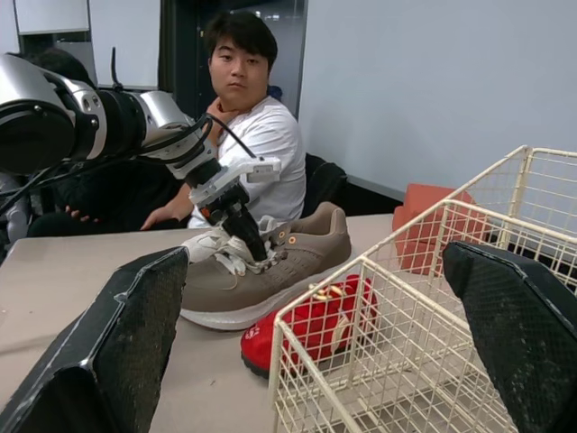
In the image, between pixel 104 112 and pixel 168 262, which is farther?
pixel 104 112

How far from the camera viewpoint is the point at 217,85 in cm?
90.8

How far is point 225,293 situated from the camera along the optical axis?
0.375 m

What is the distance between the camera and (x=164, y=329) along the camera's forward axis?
81 mm

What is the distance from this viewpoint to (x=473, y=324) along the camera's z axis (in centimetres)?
8.7

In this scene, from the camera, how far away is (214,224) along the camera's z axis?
1.322ft

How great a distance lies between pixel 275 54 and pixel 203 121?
62.1cm

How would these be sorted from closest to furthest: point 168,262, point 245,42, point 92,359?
1. point 92,359
2. point 168,262
3. point 245,42

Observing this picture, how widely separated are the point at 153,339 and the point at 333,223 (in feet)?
1.303

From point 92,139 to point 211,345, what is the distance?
22.2 cm

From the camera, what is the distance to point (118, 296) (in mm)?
68

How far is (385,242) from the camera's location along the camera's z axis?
0.803 feet

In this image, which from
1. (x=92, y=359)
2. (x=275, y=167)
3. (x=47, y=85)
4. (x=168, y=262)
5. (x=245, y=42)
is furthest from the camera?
(x=245, y=42)

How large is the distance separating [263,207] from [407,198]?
1.212 ft

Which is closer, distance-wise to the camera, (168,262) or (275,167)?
(168,262)

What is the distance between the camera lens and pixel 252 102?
929mm

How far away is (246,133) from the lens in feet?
2.949

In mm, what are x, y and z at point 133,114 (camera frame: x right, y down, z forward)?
(-143, -97, 326)

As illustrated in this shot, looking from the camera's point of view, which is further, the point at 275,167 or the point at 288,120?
the point at 288,120

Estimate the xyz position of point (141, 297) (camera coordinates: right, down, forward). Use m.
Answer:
(-0.030, 0.016, 0.072)

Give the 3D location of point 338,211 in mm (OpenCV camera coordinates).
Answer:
(66, -10, 471)

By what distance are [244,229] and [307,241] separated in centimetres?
8.2

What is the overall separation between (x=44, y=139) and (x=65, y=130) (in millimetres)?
16
